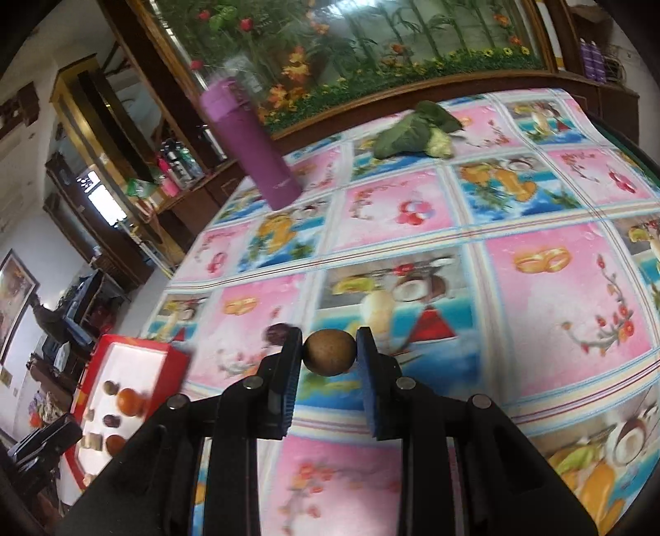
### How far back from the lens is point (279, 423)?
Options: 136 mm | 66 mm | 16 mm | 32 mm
66 mm

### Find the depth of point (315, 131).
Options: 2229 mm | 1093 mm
1093 mm

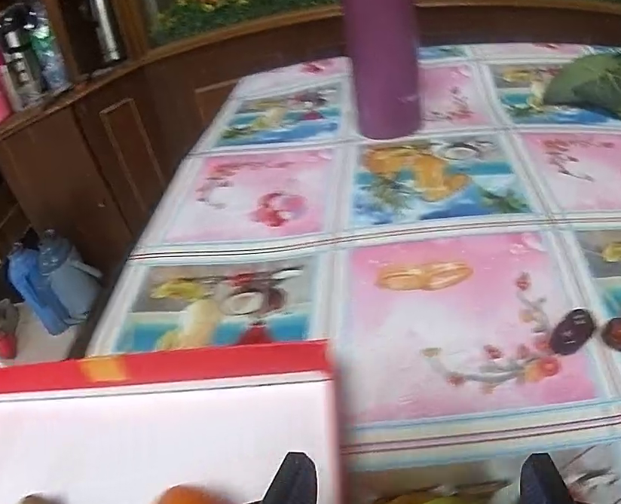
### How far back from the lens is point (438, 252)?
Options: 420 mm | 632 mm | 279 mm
279 mm

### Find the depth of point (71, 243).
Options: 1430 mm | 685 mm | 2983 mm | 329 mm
1430 mm

